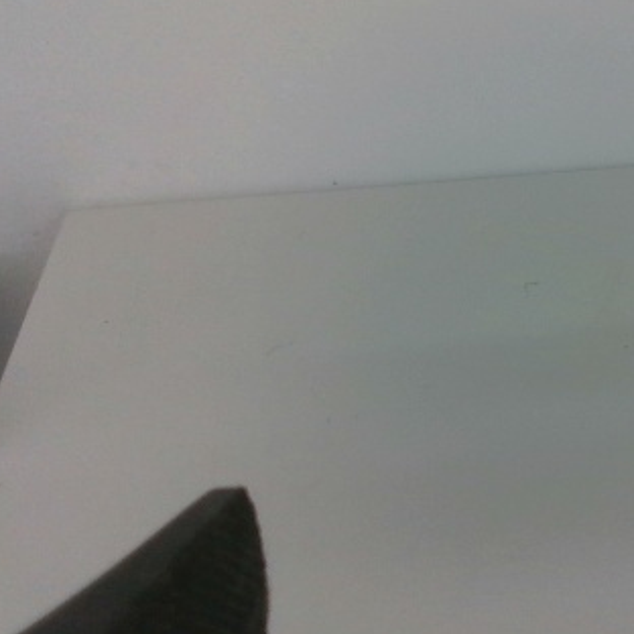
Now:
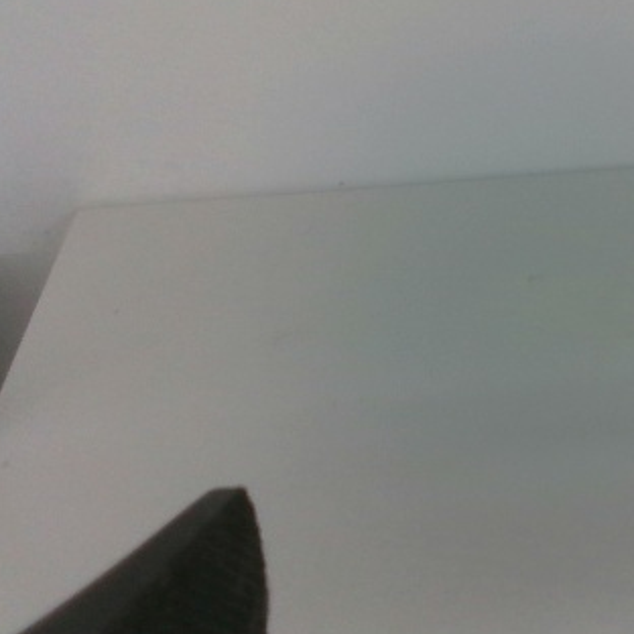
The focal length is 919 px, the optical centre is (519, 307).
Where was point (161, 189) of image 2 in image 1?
[153, 190]
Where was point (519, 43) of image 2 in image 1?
[518, 41]
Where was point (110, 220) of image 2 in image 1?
[101, 222]
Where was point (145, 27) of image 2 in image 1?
[133, 26]
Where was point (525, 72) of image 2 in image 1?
[524, 70]
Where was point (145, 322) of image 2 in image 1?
[138, 332]
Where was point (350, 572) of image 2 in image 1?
[349, 599]
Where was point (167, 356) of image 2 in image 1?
[161, 369]
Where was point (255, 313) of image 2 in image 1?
[250, 323]
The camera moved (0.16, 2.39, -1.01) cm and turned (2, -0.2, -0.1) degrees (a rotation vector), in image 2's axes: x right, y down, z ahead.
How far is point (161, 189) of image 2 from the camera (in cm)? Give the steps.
In image 1: (153, 190)
Lens distortion: small
Without the rotation = (153, 190) rotated by (-2, 0.2, 0.1) degrees = (158, 222)
Disparity in y = 222 − 189 = 33 px
Pixels from centre = 222 − 307 = -85 px
Depth = (focal length × move down − pixels from centre × move ahead) / disparity = (919 × 2.39 − (-85) × (-1.01)) / 33 = (2196.41 − 85.85) / 33 = 2110.56 / 33 = 64.0 cm
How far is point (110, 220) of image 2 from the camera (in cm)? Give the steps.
In image 1: (101, 222)
Lens distortion: small
Without the rotation = (101, 222) rotated by (-2, 0.2, 0.1) degrees = (106, 254)
Disparity in y = 254 − 220 = 34 px
Pixels from centre = 254 − 307 = -53 px
Depth = (focal length × move down − pixels from centre × move ahead) / disparity = (919 × 2.39 − (-53) × (-1.01)) / 34 = (2196.41 − 53.53) / 34 = 2142.88 / 34 = 63.0 cm
